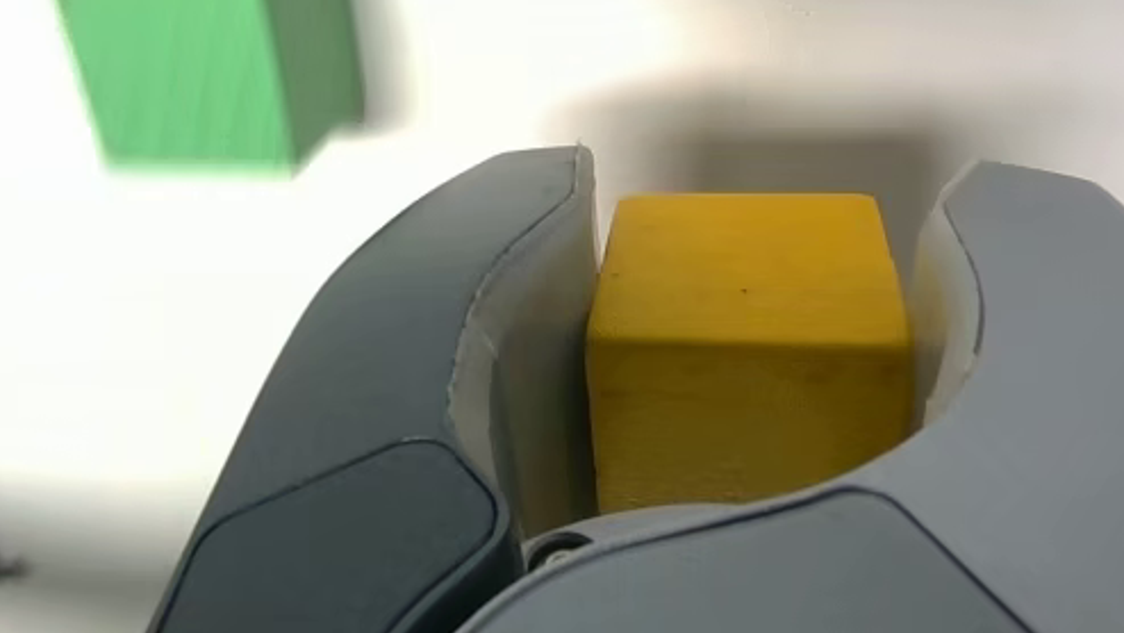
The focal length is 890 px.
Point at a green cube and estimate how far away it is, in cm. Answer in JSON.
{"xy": [215, 44], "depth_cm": 16.0}
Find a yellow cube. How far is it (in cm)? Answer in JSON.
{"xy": [749, 374], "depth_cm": 10.9}
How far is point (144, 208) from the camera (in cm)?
22.7
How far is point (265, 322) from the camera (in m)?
0.240
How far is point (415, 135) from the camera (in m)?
0.209
